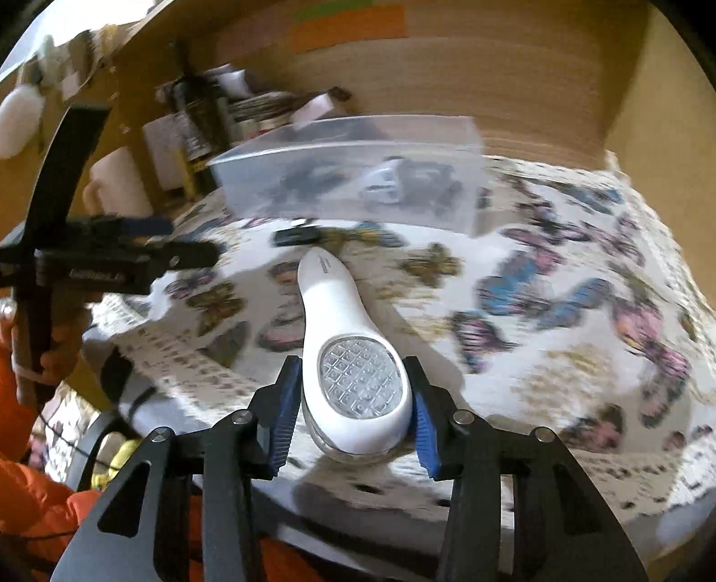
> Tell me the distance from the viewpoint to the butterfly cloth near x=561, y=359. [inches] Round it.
5 in
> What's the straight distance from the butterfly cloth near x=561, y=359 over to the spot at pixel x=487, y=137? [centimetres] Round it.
38 cm
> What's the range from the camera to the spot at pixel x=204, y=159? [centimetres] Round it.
35 cm
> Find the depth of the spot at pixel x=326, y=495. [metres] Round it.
0.08 m
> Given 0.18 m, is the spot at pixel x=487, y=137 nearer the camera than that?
no
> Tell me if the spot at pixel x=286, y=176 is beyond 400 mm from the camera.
no
